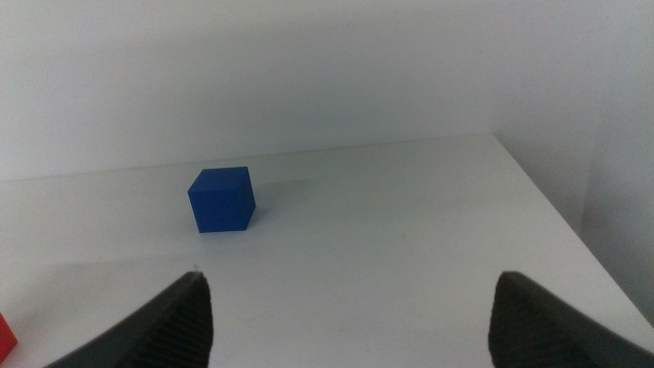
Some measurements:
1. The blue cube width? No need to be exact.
approximately 7 cm
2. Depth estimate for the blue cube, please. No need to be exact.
approximately 46 cm
